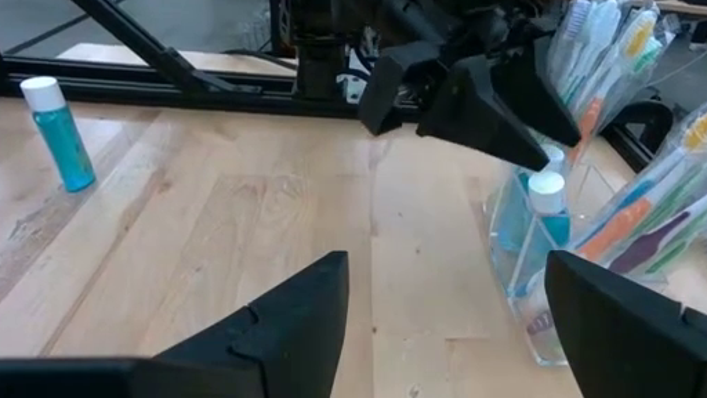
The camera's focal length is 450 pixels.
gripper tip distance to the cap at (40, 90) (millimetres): 368
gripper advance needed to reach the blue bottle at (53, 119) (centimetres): 24.1
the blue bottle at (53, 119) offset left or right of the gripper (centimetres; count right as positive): -28.1
